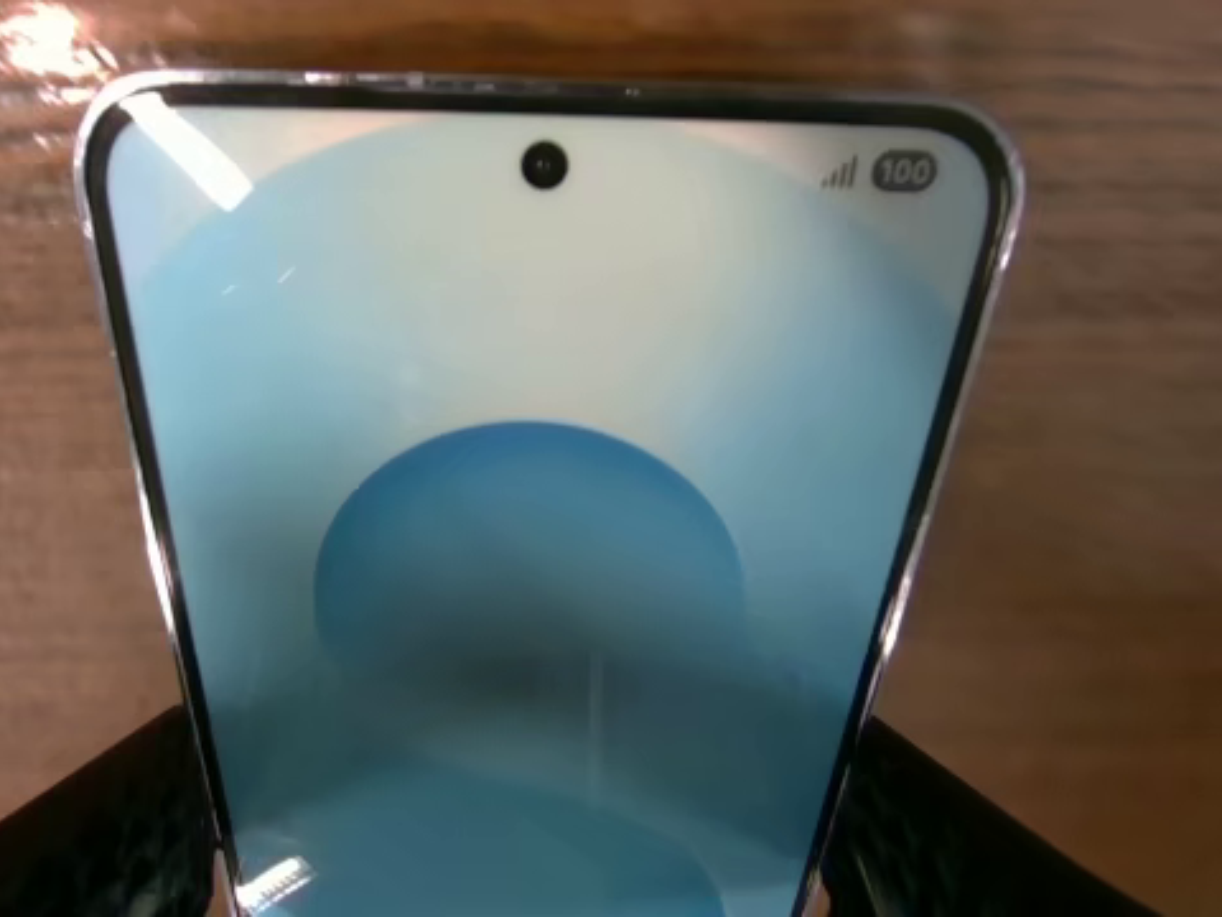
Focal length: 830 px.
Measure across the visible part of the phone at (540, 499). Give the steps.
True span ≈ 7.4 cm
Edges: (141, 491), (928, 508)
Span in pixels = √((928 − 141)² + (508 − 491)²) = 787 px
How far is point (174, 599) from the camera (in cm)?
8.1
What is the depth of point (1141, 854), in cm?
13.6
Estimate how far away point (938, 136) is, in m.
0.063
